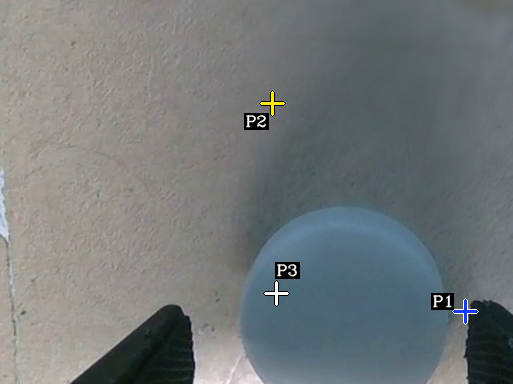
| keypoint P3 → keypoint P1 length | 40 mm. |
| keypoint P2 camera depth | 111 mm. |
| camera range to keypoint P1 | 111 mm. |
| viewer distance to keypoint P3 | 102 mm. |
